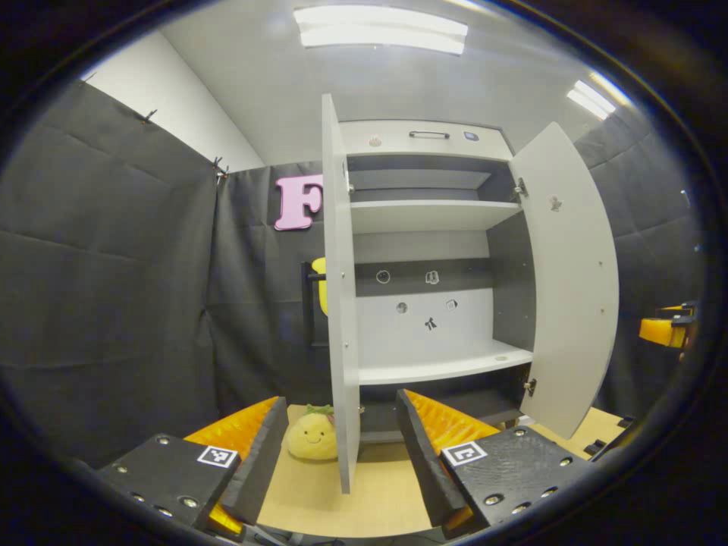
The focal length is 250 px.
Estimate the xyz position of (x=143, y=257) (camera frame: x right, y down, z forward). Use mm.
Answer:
(-818, -75, 629)

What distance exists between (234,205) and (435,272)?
106.6 centimetres

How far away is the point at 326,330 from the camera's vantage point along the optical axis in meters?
1.098

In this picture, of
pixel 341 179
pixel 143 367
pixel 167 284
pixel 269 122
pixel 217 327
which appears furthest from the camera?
pixel 269 122

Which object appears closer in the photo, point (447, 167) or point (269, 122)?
point (447, 167)

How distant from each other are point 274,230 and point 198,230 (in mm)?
399

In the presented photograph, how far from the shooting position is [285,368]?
1.080 m

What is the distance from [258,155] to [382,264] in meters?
2.664

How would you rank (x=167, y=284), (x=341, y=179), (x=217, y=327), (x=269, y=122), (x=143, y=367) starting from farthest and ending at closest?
(x=269, y=122) → (x=217, y=327) → (x=167, y=284) → (x=143, y=367) → (x=341, y=179)

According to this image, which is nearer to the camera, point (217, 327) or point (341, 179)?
point (341, 179)

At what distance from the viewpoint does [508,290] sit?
0.757 metres

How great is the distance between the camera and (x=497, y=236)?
0.803m

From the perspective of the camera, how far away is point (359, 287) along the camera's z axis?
909mm

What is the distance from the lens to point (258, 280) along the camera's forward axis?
3.583ft

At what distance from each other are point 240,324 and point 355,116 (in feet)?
3.710

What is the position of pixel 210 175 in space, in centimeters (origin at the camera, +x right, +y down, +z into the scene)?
(-86.1, -65.1, 108.5)

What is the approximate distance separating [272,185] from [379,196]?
0.623 metres

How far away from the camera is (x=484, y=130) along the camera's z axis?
608 mm

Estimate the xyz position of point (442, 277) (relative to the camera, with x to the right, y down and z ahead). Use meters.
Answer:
(0.306, 0.017, 0.910)

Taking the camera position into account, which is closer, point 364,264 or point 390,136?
point 390,136

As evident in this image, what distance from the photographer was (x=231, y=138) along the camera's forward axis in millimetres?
1784

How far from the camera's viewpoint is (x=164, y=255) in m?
0.754

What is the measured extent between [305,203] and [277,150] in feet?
6.757
